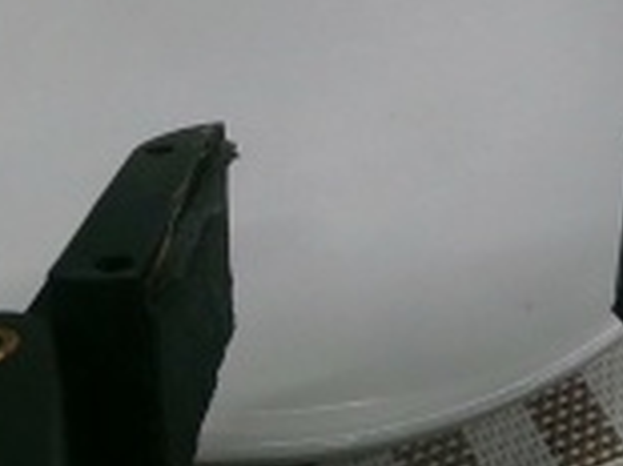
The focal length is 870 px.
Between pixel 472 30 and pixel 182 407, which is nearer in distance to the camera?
pixel 182 407

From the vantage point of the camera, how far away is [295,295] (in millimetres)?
139

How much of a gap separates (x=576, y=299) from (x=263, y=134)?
0.062 meters

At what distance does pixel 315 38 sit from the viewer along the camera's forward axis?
0.570ft

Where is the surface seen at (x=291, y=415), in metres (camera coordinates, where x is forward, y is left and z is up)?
(0.118, 0.003, -0.024)

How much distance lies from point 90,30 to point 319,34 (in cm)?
4.5

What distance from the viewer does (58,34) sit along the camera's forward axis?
0.169 m

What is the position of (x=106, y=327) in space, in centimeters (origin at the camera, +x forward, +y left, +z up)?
(7.1, 1.6, -0.7)

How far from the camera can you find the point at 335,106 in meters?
0.164

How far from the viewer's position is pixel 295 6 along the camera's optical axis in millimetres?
179

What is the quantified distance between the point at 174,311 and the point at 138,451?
0.012m

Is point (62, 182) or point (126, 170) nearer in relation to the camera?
point (126, 170)

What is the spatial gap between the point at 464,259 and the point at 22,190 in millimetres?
74

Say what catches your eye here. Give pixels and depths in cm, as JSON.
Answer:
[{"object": "plate", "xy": [154, 6], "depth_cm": 17.6}]

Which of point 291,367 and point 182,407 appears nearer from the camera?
point 182,407

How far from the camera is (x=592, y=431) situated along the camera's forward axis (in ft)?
0.446

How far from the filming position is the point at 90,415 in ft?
0.243

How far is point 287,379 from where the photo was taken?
0.128m
